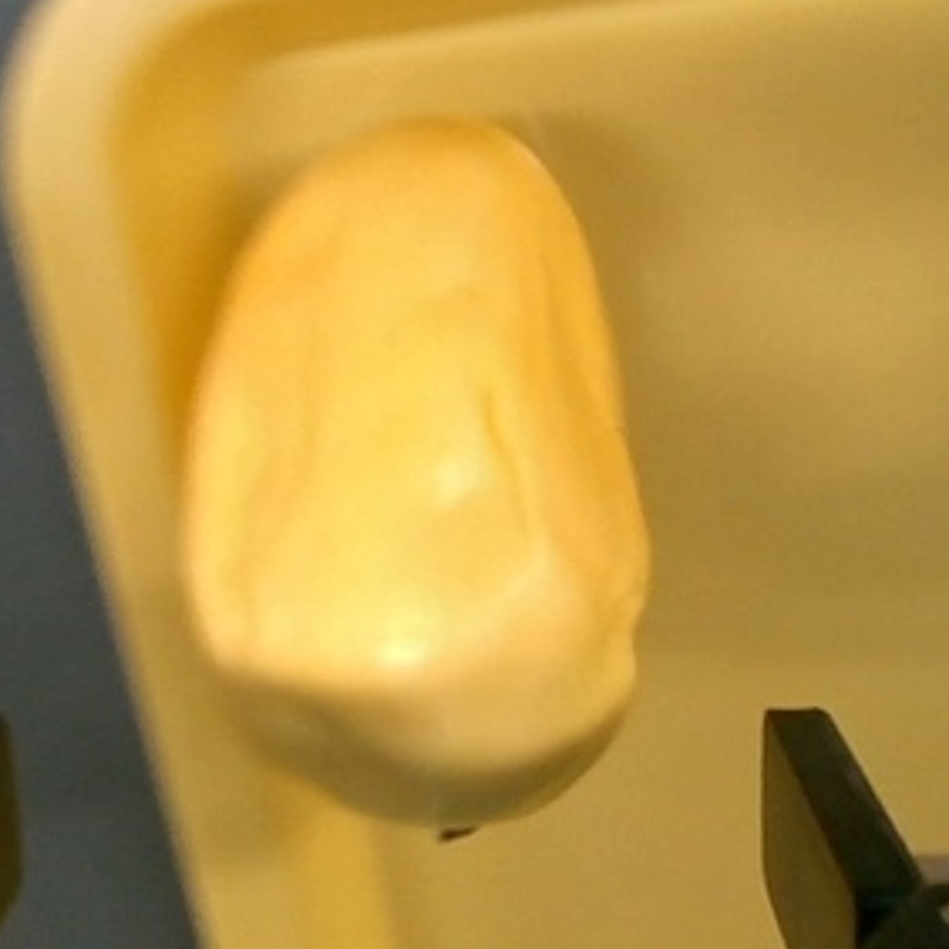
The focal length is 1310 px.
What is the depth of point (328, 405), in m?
0.169
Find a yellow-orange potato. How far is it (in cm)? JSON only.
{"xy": [418, 493], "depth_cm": 16.4}
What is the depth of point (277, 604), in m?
0.166
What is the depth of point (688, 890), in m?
0.243
